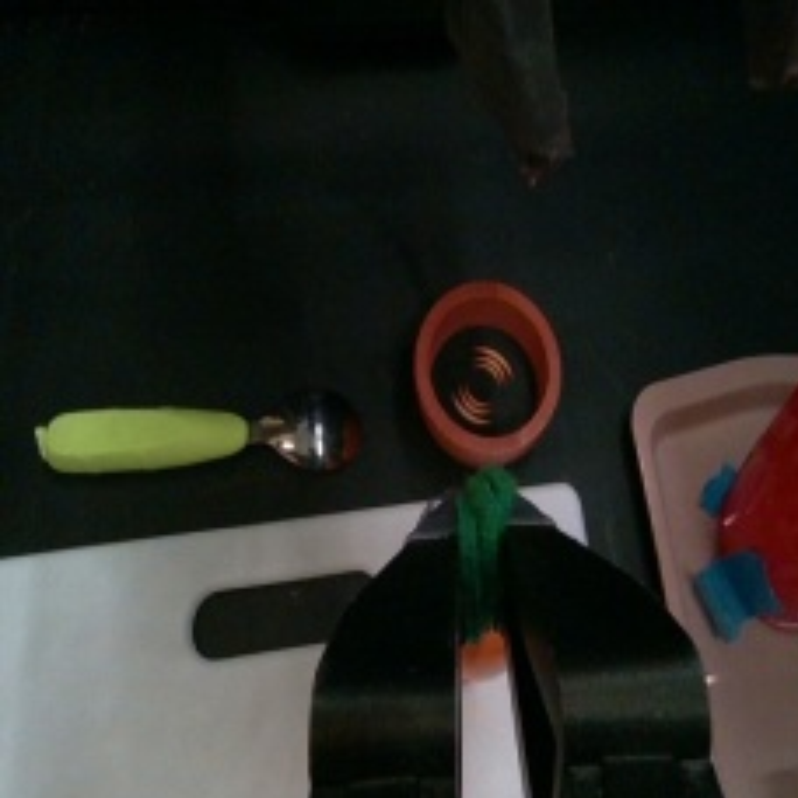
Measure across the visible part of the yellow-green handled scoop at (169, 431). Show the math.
True size ≈ 14.3 cm
Endpoints: (36, 434), (358, 428)
Size in the image = sqrt((358 - 36)^2 + (434 - 428)^2) = 322 px
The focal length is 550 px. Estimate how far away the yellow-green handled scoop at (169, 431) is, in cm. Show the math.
Distance from the camera = focal length * true size / size in the image = 550 * 14.3 / 322 = 24.4 cm
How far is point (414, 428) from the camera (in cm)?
27.0
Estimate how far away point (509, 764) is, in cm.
22.8
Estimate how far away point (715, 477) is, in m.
0.271
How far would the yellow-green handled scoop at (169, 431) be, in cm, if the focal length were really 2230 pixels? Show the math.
Distance from the camera = focal length * true size / size in the image = 2230 * 14.3 / 322 = 99.0 cm
